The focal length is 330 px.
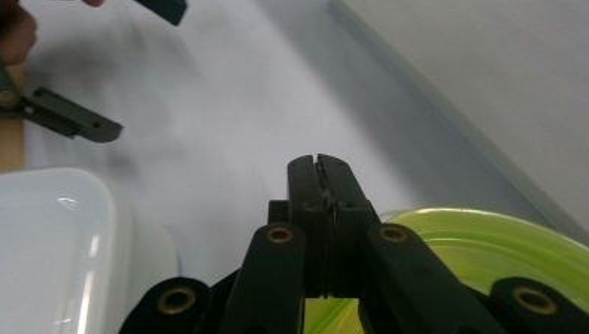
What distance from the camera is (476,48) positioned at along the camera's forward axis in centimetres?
18.6

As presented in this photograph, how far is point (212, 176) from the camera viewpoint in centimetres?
18.3

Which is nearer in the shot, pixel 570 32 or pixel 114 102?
pixel 570 32

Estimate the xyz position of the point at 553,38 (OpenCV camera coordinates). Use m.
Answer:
(0.145, -0.072, 0.183)

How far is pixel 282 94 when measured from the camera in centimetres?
20.6

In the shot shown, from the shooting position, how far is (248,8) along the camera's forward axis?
25.1 centimetres

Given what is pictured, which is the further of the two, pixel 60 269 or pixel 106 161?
pixel 106 161

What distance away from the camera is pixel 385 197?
0.167m

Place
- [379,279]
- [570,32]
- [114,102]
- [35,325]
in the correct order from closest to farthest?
[379,279], [35,325], [570,32], [114,102]

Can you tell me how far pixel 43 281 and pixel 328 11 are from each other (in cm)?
22.9

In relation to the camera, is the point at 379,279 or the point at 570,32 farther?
the point at 570,32

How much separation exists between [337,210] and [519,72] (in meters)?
0.159

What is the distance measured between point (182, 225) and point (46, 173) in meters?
0.070

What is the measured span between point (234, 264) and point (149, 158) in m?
0.086

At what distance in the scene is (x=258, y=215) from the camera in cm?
17.0

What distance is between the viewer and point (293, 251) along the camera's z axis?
0.216ft

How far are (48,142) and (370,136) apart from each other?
206 millimetres

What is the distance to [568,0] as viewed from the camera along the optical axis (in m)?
0.195

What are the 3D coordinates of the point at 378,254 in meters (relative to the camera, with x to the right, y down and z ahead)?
(0.016, 0.017, 0.065)

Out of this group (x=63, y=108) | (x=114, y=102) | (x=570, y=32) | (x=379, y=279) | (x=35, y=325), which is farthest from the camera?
(x=114, y=102)

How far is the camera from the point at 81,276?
0.329 feet

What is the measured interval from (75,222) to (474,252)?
146mm

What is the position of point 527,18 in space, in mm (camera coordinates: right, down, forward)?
(137, -88, 192)
